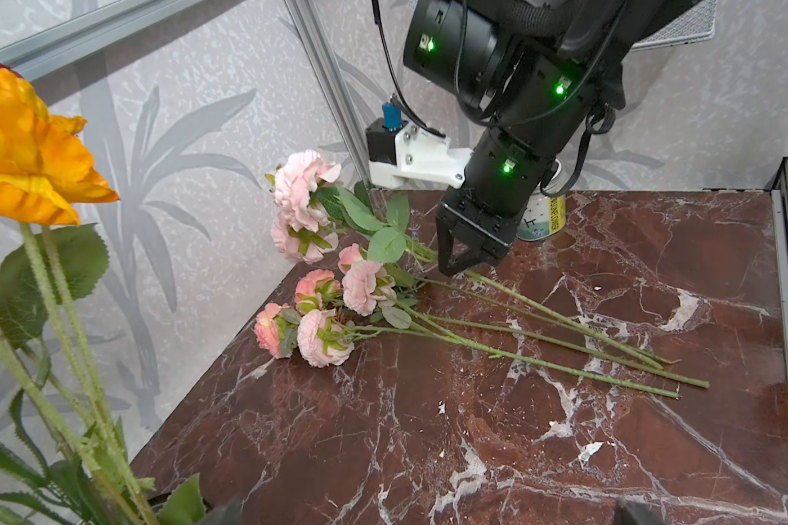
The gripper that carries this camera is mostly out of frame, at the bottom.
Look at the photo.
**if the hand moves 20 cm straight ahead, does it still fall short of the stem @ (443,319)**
yes

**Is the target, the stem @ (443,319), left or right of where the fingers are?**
Easy: right.

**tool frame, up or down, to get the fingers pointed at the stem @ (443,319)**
Move the gripper down.

